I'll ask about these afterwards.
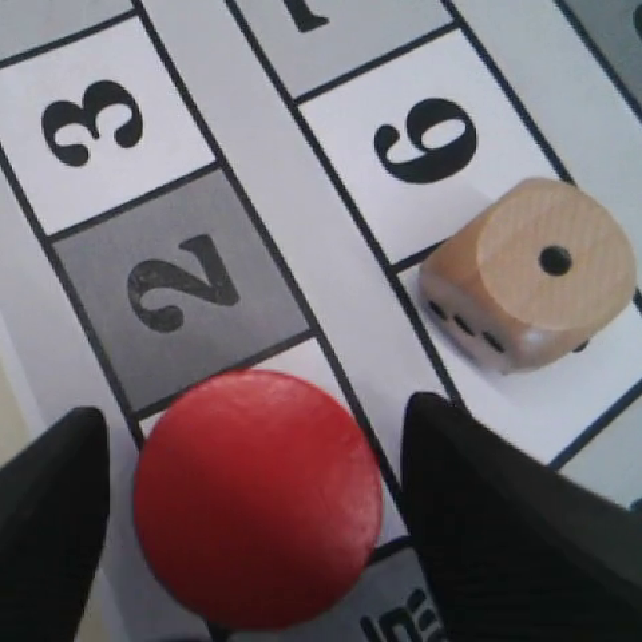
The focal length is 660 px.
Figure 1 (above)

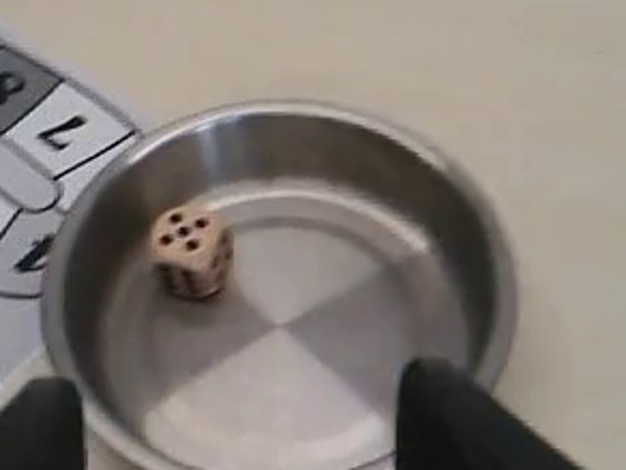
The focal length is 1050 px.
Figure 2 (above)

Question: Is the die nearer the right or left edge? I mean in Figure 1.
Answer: right

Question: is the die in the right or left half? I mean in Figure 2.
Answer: left

